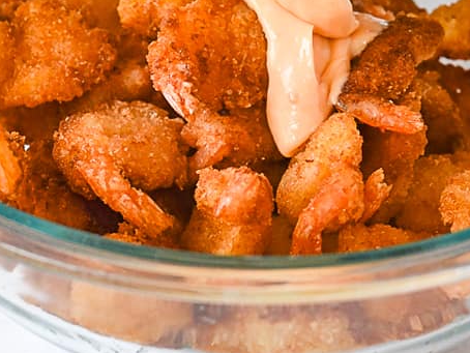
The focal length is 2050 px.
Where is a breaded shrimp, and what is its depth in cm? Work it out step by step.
Pixel: (230, 212)
Opposite edges: (205, 253), (257, 172)
Size in pixels = sqrt((257 - 205)^2 + (253 - 172)^2) = 96 px
True size ≈ 2.8 cm
Depth = focal length * true size / size in pixels = 2050 * 2.8 / 96 = 59.8 cm
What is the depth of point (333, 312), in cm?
52.9
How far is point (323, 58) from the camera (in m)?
0.65
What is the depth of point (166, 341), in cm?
54.8
